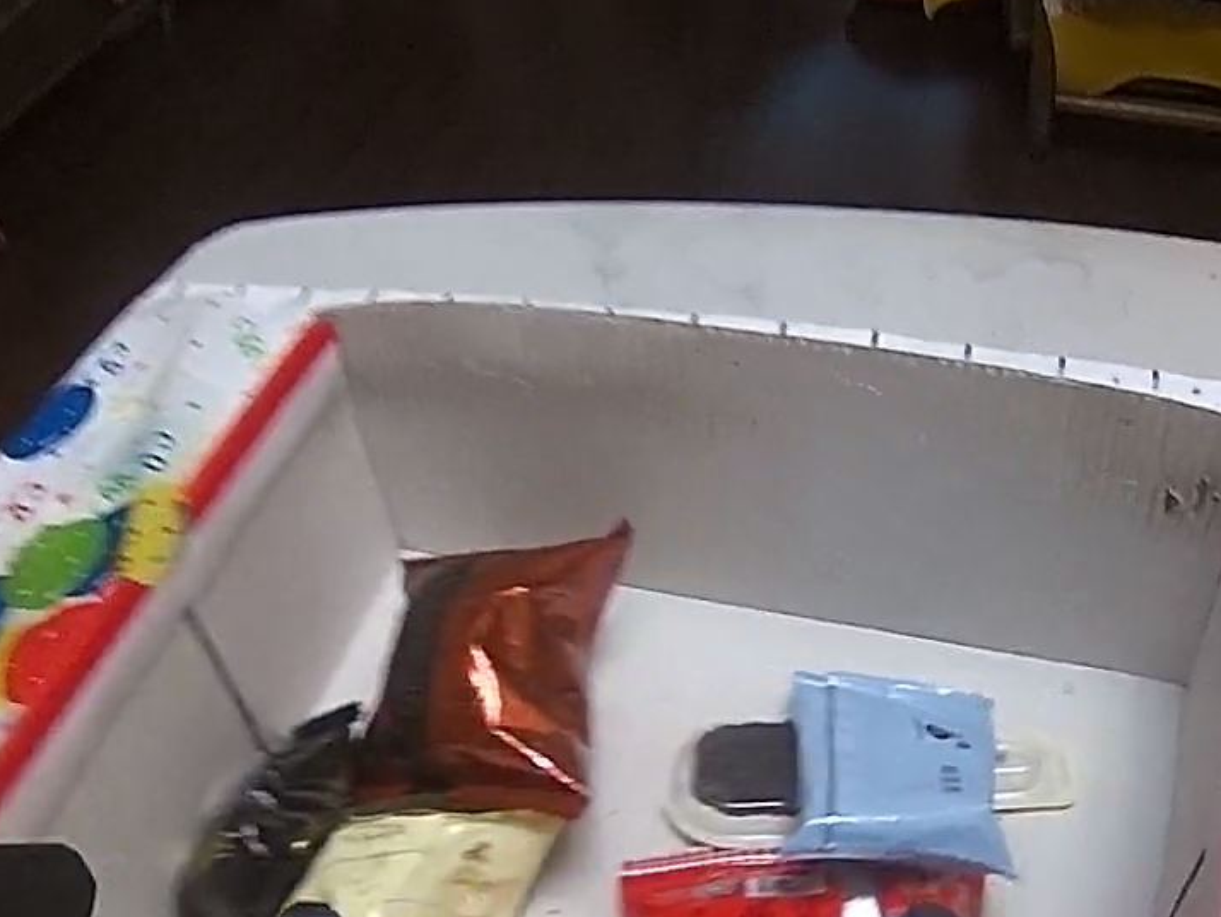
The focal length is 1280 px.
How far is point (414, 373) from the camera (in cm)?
39.1
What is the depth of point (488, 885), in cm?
33.8
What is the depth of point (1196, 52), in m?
1.65
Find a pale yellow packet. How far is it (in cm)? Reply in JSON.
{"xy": [426, 890], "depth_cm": 32.1}
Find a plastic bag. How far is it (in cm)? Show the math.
Pixel: (483, 721)
Edge pixels: (394, 648), (586, 679)
Apparent span = √((586 - 394)² + (679 - 648)²) = 194 px
Real span ≈ 5.5 cm
Depth = focal length × real span / apparent span = 1280 × 5.5 / 194 = 36.3 cm
